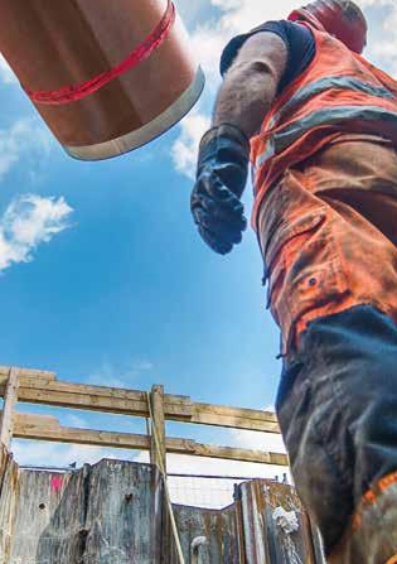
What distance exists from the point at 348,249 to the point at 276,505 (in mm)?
3954

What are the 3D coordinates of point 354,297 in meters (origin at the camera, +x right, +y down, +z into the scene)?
(0.33, 0.03, 1.54)

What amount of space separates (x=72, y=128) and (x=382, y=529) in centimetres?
205

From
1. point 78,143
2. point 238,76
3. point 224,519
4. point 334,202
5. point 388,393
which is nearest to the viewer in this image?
point 388,393

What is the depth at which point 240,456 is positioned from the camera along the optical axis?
26.0ft

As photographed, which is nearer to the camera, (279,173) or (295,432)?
(295,432)

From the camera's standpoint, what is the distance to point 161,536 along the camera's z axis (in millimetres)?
4660

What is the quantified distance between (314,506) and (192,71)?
210 cm

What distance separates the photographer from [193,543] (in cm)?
515

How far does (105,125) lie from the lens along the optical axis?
2.78 metres

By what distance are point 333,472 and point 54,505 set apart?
3.84 m

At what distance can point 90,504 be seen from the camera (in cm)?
472

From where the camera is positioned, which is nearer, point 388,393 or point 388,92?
point 388,393

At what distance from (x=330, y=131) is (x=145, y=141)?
1081 millimetres

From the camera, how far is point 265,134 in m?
2.20

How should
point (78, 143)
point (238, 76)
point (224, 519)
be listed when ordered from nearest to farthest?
point (238, 76) → point (78, 143) → point (224, 519)

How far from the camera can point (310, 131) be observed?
6.61ft

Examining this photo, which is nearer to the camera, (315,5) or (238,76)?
(238,76)

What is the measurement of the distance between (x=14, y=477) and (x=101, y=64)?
3.27 meters

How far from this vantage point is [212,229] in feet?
6.79

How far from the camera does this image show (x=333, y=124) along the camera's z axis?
79.2 inches

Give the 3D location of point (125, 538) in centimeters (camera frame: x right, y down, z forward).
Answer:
(-44, 154, 452)

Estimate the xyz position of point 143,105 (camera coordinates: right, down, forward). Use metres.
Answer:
(-0.22, -0.69, 2.80)
